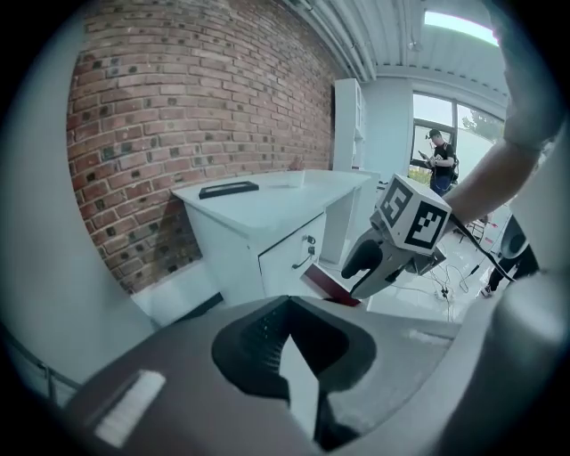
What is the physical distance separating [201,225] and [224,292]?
40.6 cm

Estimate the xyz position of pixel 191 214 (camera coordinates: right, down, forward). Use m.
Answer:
(-0.347, -0.055, 0.433)

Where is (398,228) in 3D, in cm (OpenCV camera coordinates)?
(13.0, -0.1, 12.8)

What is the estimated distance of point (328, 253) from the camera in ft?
3.738

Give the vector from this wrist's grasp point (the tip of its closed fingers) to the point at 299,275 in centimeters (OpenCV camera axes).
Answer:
(3.7, 9.4, 30.2)

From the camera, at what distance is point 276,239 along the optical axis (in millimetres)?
276

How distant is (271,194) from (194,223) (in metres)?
0.349

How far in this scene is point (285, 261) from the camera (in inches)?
12.40

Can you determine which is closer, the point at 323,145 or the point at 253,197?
the point at 253,197

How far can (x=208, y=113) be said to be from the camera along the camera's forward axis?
0.469 m

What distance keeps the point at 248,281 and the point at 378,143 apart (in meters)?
2.960

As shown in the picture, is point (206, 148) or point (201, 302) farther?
point (201, 302)

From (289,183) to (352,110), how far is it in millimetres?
1642

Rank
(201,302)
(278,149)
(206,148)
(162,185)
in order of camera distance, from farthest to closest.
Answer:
(278,149)
(201,302)
(206,148)
(162,185)

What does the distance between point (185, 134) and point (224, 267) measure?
59.2cm

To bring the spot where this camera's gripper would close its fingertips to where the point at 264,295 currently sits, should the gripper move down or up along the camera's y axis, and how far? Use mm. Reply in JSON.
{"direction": "down", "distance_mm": 101}

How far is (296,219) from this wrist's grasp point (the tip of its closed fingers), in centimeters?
10.5

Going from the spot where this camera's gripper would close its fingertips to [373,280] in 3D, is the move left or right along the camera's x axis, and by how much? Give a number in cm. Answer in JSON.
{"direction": "right", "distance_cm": 12.3}

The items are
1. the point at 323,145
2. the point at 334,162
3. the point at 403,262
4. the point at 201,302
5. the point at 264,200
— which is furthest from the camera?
the point at 334,162

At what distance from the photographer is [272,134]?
0.808 metres

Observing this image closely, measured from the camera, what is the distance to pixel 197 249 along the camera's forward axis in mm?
643

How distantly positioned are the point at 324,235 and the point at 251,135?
2.959 ft

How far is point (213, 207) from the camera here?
8.93 inches

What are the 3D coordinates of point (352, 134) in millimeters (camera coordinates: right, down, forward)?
(774, -1106, 1272)

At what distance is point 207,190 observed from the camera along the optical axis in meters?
0.325

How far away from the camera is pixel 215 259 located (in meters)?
0.432

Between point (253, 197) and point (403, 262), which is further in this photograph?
point (253, 197)
